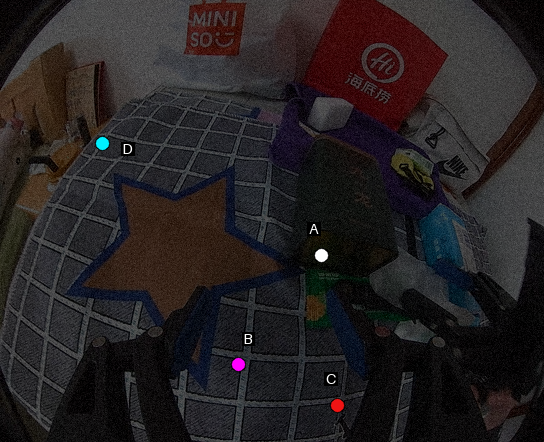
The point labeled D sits 17.5 centimetres from the camera.
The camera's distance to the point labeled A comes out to 16.2 centimetres.
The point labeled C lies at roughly 12.7 centimetres from the camera.
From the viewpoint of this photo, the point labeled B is 12.8 centimetres away.
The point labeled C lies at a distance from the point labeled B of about 9.5 centimetres.
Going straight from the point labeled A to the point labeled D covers 27.6 centimetres.
